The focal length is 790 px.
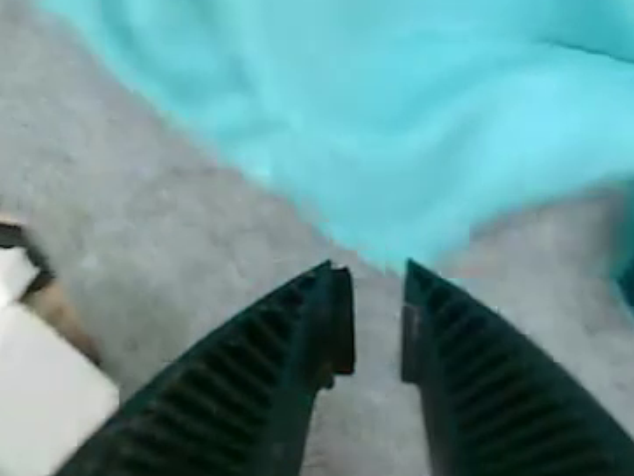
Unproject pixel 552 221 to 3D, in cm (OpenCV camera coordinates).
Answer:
(6.4, -0.4, 21.1)

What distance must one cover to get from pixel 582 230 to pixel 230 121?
99 mm

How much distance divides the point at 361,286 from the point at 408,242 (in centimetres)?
2.4

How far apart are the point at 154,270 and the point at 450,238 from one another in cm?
8.8

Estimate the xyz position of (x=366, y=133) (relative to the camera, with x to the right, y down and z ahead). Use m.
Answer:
(0.013, -0.027, 0.205)

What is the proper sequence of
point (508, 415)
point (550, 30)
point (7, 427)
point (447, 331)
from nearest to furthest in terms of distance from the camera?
point (508, 415) → point (447, 331) → point (550, 30) → point (7, 427)

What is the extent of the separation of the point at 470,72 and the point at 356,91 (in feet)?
0.096

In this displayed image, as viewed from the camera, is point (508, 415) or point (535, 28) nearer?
point (508, 415)

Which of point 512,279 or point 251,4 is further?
point 512,279

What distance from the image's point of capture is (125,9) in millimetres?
198

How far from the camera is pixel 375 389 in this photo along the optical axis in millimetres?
254

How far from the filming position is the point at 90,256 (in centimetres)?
24.2

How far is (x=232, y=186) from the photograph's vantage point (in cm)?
22.2

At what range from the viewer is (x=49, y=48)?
8.18 inches

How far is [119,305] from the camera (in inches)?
9.83

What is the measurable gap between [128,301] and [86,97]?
0.066m

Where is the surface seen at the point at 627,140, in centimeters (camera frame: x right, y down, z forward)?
(7.6, -2.4, 18.7)

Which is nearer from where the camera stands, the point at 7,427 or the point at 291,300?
the point at 291,300

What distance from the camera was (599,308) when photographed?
225 millimetres

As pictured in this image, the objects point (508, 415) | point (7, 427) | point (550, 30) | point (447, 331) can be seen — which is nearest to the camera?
point (508, 415)

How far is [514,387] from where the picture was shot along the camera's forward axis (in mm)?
103

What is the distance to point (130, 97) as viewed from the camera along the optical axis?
0.212 meters

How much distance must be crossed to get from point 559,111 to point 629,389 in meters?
0.100
